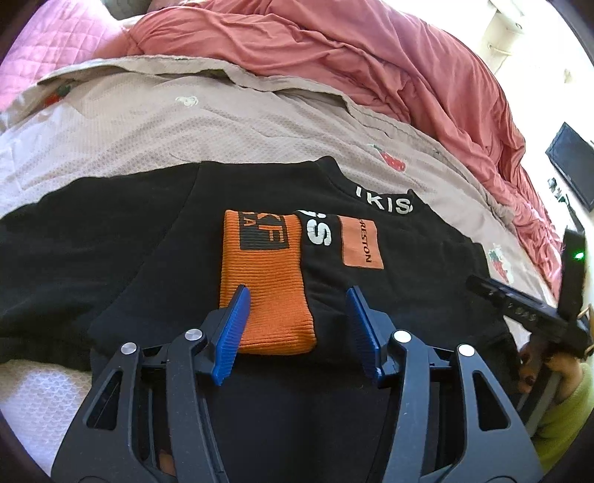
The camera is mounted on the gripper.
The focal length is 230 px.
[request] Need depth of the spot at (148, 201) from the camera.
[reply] 129mm
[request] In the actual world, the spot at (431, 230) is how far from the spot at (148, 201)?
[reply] 289mm
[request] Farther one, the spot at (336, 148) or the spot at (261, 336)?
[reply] the spot at (336, 148)
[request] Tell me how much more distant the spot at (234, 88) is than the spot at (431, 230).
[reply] 68mm
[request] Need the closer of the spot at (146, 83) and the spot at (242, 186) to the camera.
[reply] the spot at (242, 186)
